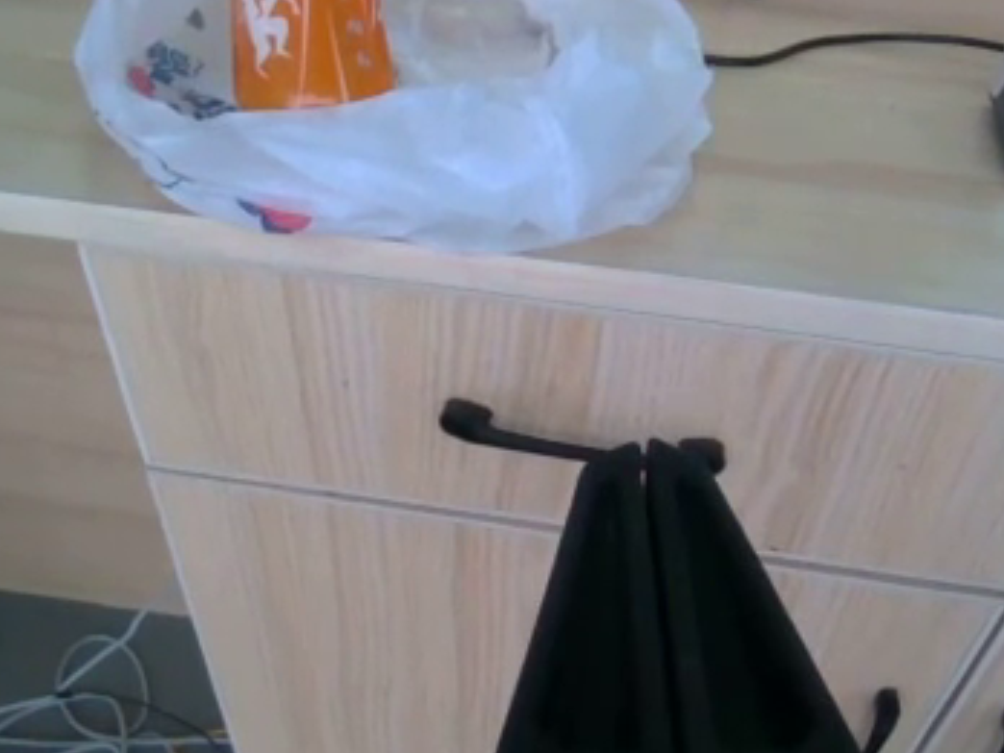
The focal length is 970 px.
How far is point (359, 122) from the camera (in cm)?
33.1
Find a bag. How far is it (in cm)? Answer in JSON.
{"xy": [523, 148], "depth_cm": 31.7}
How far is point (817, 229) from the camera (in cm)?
42.5
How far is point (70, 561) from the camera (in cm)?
134.2
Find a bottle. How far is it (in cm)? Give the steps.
Location: (310, 47)
Edge pixels: (235, 41), (388, 41)
Apparent size = 388 - 235 = 153 px
True size ≈ 6.1 cm
Depth = focal length · true size / apparent size = 970 · 6.1 / 153 = 38.7 cm
